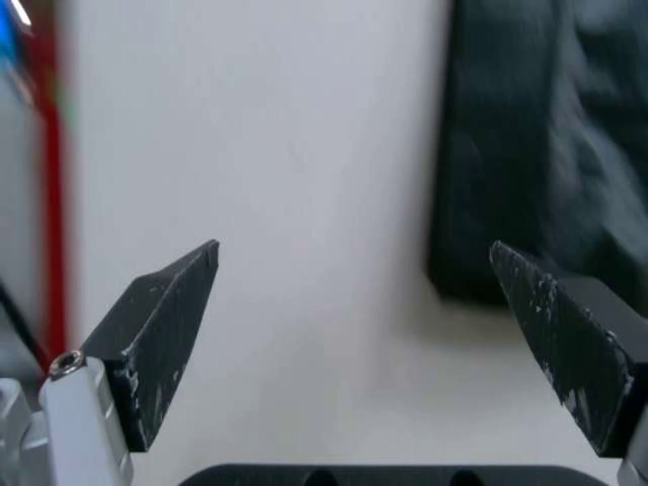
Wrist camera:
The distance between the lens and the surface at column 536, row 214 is 32 cm.
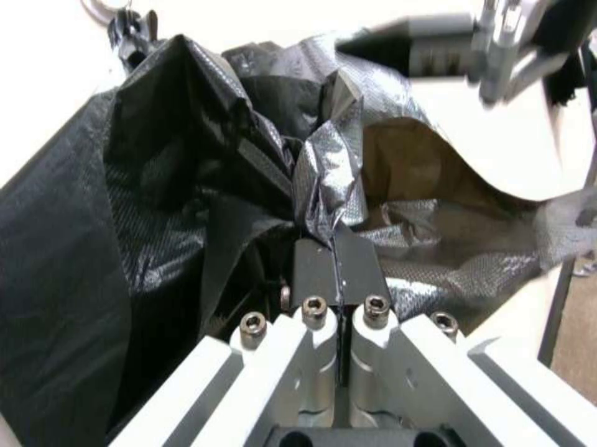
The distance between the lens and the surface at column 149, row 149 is 10 cm.
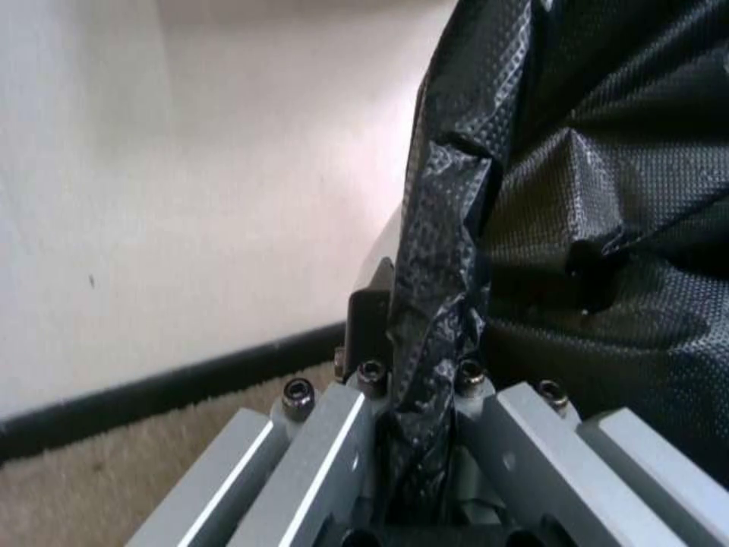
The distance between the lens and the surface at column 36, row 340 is 32 cm.
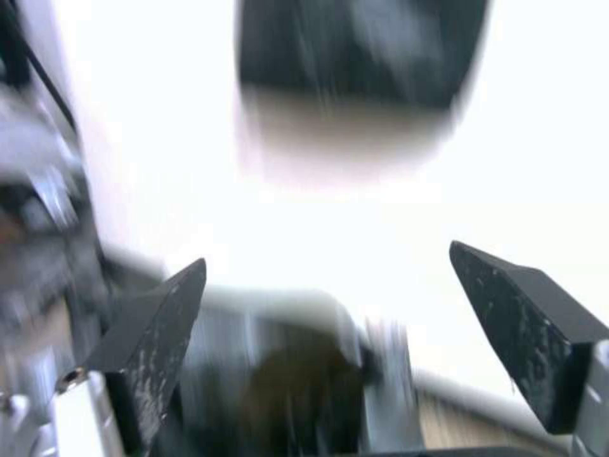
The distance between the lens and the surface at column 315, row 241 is 58 cm.
